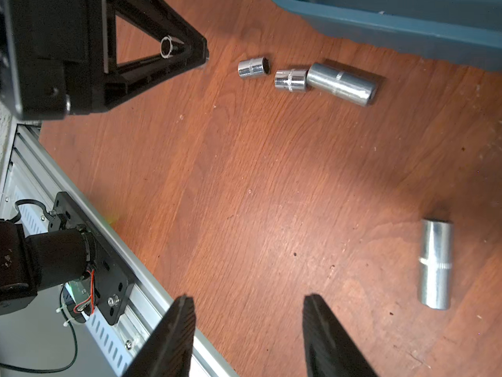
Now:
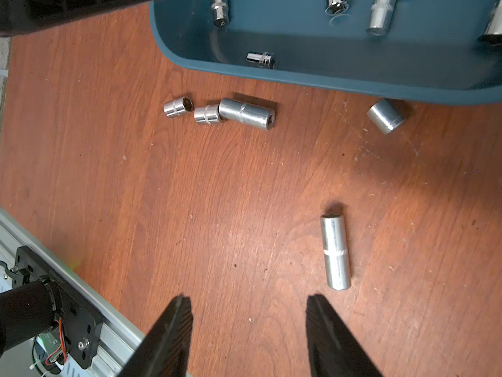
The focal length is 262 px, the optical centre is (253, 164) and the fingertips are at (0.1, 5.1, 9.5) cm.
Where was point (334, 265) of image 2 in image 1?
[432, 278]
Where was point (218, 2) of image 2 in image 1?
out of view
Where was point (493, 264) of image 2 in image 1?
out of view
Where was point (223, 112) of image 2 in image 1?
[311, 78]
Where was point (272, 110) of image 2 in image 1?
[376, 83]
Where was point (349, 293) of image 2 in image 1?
[441, 314]
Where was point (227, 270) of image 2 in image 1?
[284, 257]
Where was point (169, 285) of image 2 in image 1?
[213, 260]
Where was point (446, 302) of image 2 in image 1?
out of view
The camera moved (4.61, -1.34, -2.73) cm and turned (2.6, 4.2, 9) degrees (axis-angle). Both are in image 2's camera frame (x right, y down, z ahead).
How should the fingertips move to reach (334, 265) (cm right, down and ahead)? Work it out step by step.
Match in image 1: (432, 278)
Lens distortion: small
With the camera's turn undone = (432, 278) rotated by (-2.6, -4.2, -9) degrees = (424, 259)
Disparity in x = 424 − 334 = 90 px
Pixels from centre = 424 − 253 = 171 px
Depth = (focal length × move right − pixels from centre × move ahead) ÷ disparity = (262 × 4.61 − 171 × (-2.73)) ÷ 90 = (1207.82 − (-466.83)) ÷ 90 = 1674.65 ÷ 90 = 18.6 cm
Right of the camera ≈ 5.8 cm
Down from the camera ≈ 6.7 cm
From the fingertips = (right, down, depth) − fingertips = (5.8, 6.7, 18.6) − (0.1, 5.1, 9.5) = (5.7, 1.6, 9.1) cm
If I closed now, would that point be between the fingertips? no
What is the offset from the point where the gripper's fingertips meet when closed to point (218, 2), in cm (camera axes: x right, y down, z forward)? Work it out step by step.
Match in image 1: out of view, so can't triangulate
Depth ≈ 22.6 cm
Right of the camera ≈ -3.0 cm
Down from the camera ≈ -13.0 cm
From the fingertips = (right, down, depth) − fingertips = (-3.0, -13.0, 22.6) − (0.1, 5.1, 9.5) = (-3.1, -18.1, 13.1) cm
If I closed now, would that point be between the fingertips? no
